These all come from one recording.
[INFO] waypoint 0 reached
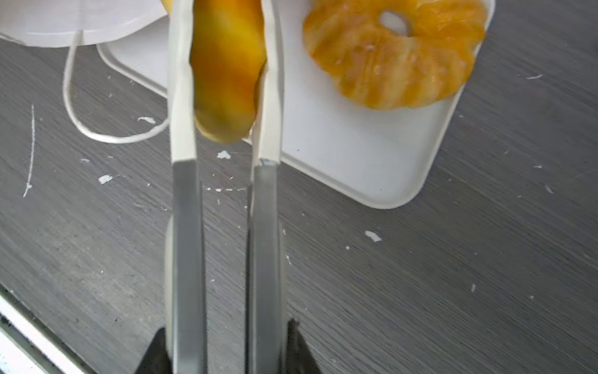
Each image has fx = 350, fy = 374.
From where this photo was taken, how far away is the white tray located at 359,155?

Its depth is about 30.5 centimeters.

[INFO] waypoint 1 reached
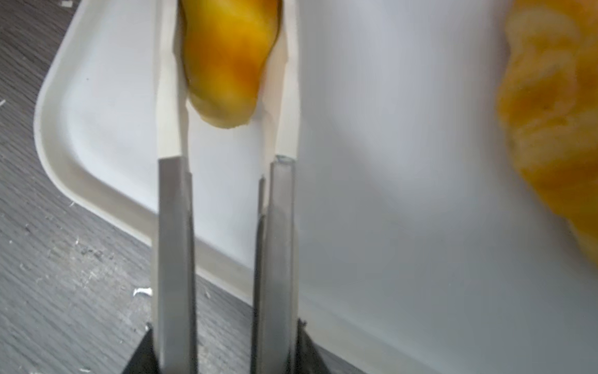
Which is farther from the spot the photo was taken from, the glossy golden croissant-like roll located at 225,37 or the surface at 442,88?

The surface at 442,88, I'd say.

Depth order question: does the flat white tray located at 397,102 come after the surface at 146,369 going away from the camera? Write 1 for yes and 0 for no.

1

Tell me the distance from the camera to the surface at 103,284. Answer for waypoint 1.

Approximately 14.8 centimeters.

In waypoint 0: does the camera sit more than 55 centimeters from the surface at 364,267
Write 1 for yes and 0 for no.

0

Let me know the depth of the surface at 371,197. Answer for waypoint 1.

It's about 15.5 centimeters away.

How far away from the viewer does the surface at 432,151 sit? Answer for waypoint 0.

Looks like 31.2 centimeters.

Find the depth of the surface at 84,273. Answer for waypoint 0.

Roughly 26.9 centimeters.

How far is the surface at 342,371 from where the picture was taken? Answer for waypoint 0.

Somewhere near 29.3 centimeters.

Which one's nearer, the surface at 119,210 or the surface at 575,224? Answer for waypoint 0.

The surface at 119,210 is in front.

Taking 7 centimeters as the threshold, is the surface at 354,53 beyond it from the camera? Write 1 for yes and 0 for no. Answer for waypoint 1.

1

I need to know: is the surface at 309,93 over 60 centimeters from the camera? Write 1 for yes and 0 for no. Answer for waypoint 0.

0

